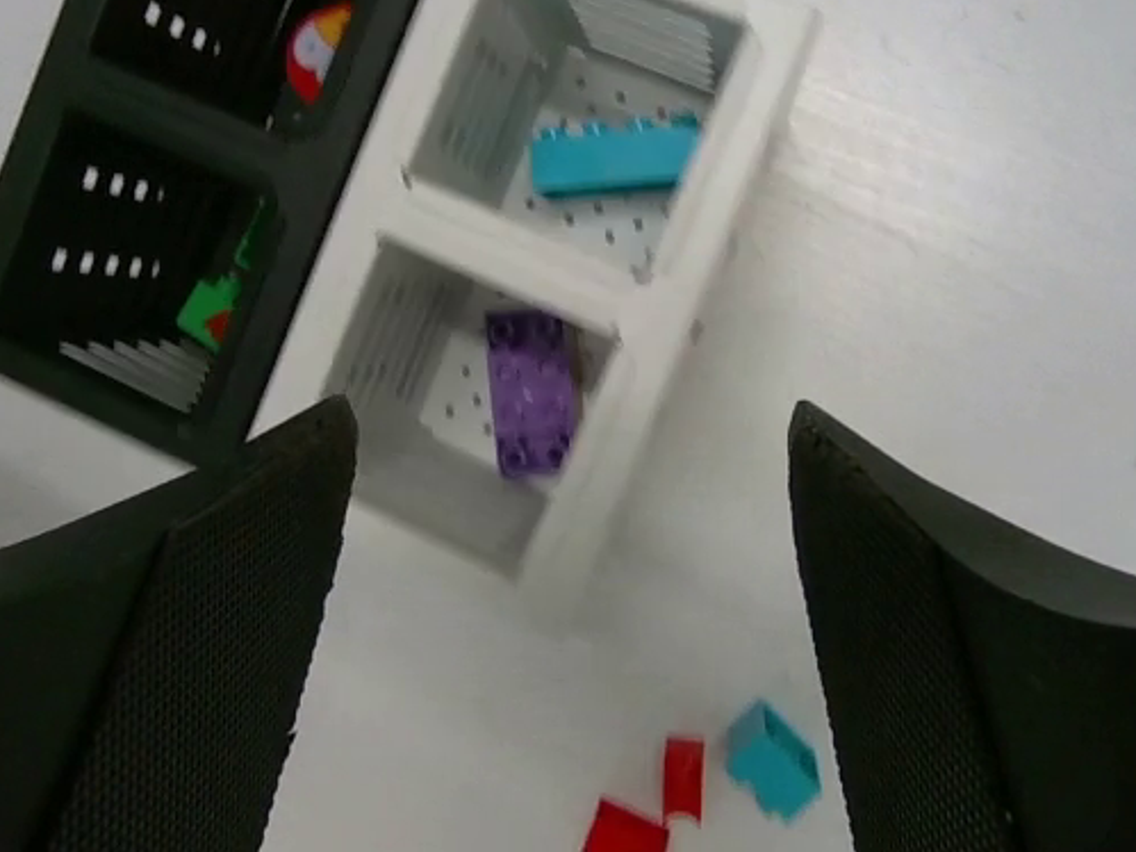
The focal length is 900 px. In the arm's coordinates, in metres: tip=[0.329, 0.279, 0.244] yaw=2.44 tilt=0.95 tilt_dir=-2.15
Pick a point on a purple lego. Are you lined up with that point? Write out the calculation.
Purple lego: at (531, 383)
Going straight down, the gripper lands at: (643, 402)
Offset right in the image: about -0.053 m
Offset up in the image: about 0.004 m
Image right, in the arm's axes = (cos(yaw), sin(yaw)) = (cos(2.44), sin(2.44)) = (-0.764, 0.645)
Image up, in the arm's axes = (-sin(yaw), cos(yaw)) = (-0.645, -0.764)
Move = offset right * image right + offset up * image up = -0.053 * (-0.764, 0.645) + 0.004 * (-0.645, -0.764) = (0.038, -0.037) m
Target = tip + move = (0.329, 0.279) + (0.038, -0.037) = (0.367, 0.242) m
Distance to move = sqrt(0.038^2 + (-0.037)^2) = 0.053 m
Lined up (within 0.02 m)? 0.053 >= 0.02, so no
